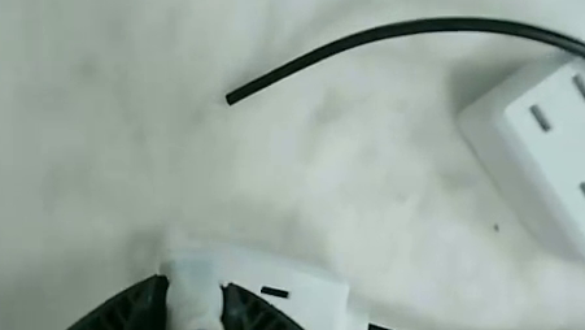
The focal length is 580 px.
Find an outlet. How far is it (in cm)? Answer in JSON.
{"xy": [544, 130], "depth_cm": 13.9}
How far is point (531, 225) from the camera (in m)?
0.154
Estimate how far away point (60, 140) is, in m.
0.156
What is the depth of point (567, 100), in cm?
14.0
